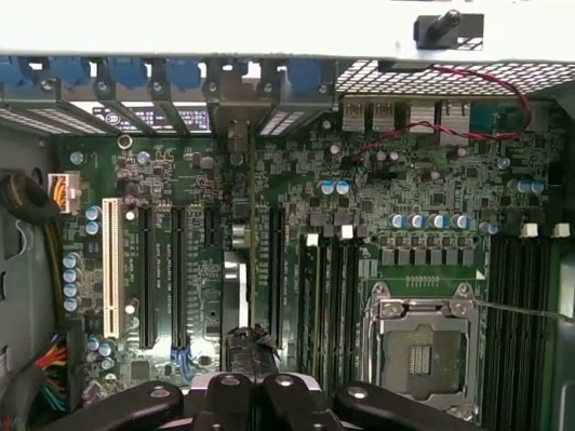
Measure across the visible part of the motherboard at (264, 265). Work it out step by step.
Real size: about 30.7 cm
Endpoints: (64, 263), (547, 268)
Apparent size = sqrt((547 - 64)^2 + (268 - 263)^2) = 483 px
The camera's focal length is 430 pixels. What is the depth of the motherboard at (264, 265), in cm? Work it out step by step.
Depth = focal length * real size / apparent size = 430 * 30.7 / 483 = 27.3 cm
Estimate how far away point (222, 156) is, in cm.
26.7
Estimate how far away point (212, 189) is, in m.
0.268
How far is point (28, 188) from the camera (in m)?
0.217
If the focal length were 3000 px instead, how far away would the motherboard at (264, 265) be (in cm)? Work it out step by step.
Depth = focal length * real size / apparent size = 3000 * 30.7 / 483 = 190.7 cm
